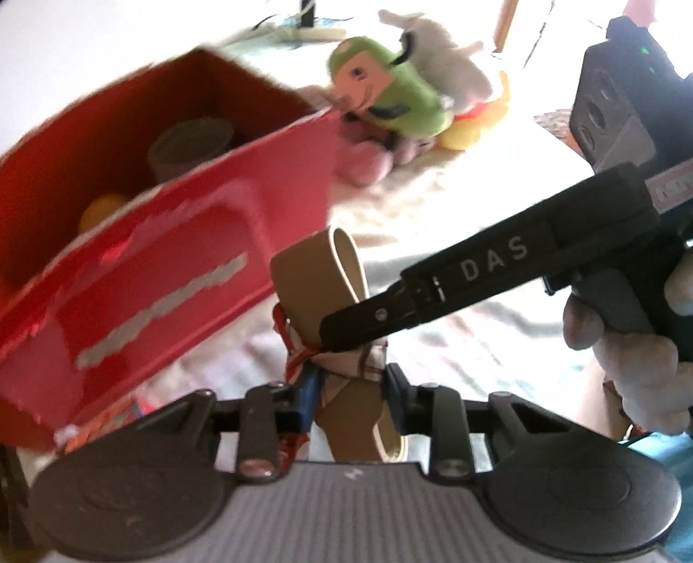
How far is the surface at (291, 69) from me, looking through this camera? 454 millimeters
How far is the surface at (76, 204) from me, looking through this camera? 235 millimeters
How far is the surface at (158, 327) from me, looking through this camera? 181 millimeters
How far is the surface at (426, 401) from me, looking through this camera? 97 millimeters
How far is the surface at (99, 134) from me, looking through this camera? 210 millimeters
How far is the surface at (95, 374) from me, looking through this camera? 157 millimeters
